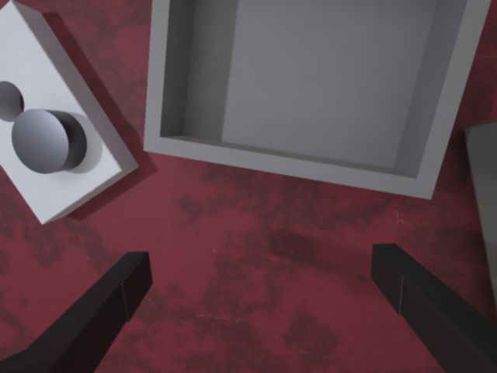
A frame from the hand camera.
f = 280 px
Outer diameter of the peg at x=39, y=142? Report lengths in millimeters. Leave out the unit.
31

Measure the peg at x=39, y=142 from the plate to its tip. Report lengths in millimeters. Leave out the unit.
12

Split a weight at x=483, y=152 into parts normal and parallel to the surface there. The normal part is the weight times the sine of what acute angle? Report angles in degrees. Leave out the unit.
62

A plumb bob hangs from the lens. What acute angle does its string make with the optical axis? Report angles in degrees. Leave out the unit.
15

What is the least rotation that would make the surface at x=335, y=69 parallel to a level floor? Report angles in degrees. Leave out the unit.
0

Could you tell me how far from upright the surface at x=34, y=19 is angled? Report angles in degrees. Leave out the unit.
0

